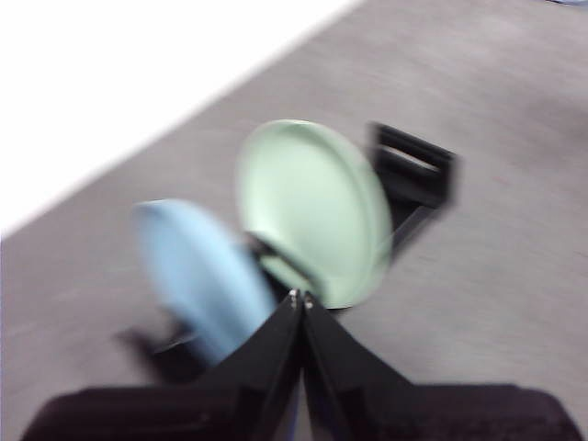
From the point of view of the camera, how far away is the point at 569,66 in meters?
0.664

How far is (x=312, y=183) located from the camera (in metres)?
0.447

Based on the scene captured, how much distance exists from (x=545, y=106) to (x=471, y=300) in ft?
1.162

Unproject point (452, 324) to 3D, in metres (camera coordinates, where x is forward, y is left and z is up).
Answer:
(0.435, -0.157, -0.108)

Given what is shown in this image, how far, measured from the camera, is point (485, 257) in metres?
0.476

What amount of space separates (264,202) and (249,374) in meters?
0.418

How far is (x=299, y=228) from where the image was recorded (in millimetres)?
473

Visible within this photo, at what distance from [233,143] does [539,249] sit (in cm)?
47.2

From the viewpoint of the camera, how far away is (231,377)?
0.081 meters

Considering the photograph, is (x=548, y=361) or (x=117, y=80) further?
(x=117, y=80)

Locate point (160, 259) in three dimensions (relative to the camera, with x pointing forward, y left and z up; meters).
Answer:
(0.438, 0.147, -0.040)

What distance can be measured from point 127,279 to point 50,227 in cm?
19.9

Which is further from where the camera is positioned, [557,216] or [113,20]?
[113,20]

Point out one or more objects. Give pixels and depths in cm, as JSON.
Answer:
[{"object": "blue plate", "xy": [197, 277], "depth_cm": 43.2}]

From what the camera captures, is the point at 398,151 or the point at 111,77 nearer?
the point at 398,151

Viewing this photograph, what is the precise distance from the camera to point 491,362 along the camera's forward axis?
40.4 centimetres

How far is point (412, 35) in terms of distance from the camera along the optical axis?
0.806 m

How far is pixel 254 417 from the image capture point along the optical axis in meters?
0.067
